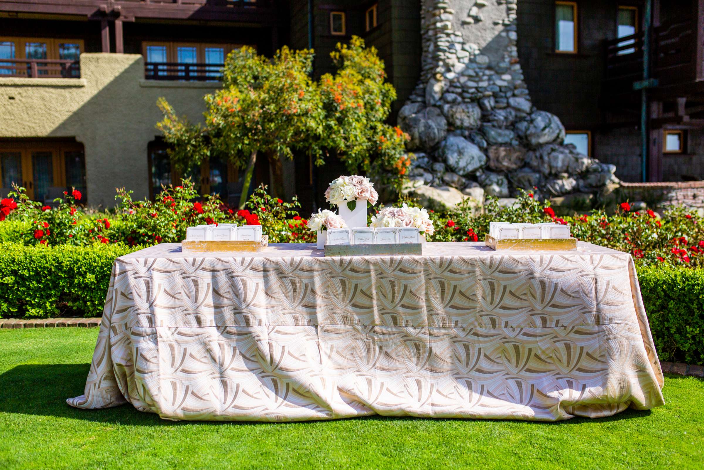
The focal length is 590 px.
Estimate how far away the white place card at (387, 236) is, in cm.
360.0
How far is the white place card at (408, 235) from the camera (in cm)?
360.4
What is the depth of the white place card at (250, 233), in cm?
388.3
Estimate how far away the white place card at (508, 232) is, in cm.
381.2
